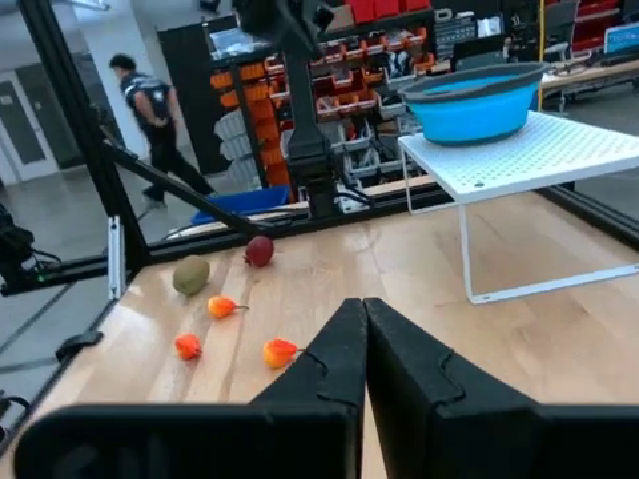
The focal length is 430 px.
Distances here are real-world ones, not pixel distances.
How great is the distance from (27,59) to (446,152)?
537.2cm

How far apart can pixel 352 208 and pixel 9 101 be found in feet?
17.940

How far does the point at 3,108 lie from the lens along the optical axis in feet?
15.572

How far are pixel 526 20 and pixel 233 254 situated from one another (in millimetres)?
3937

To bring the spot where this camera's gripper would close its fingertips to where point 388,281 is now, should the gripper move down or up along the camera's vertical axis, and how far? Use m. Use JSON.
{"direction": "down", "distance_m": 0.036}

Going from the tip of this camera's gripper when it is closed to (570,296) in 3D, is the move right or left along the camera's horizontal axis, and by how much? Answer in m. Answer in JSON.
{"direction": "right", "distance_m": 0.260}

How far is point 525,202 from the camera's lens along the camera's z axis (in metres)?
0.708

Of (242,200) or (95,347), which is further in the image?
(242,200)

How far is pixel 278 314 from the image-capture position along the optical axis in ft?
1.824

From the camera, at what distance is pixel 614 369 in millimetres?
361

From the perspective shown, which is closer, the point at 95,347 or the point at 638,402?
the point at 638,402

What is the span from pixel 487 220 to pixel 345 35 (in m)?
1.832

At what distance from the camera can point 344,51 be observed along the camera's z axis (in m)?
2.213

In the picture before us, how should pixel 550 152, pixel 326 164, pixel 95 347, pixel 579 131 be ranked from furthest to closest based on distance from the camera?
pixel 326 164
pixel 95 347
pixel 579 131
pixel 550 152

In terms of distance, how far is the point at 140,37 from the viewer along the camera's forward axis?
15.449 ft

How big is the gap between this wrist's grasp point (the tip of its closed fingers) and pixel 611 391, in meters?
0.339

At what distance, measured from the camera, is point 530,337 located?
1.372 feet

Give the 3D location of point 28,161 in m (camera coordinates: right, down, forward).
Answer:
(-3.341, -0.895, 4.905)

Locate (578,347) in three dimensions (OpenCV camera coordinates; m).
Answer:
(0.238, 0.100, 0.392)

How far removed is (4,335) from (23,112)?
337.4 cm

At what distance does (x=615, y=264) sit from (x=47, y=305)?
311.3 centimetres

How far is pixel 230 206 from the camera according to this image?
257.9 cm

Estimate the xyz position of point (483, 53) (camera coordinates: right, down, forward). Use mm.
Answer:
(810, -915, 2116)

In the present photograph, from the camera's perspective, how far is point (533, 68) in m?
0.600

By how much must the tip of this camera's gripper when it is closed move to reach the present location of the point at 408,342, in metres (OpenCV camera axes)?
(0.006, -0.001, -0.031)

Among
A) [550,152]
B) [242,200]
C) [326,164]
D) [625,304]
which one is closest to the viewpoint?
[625,304]

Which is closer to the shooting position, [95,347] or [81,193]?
[95,347]
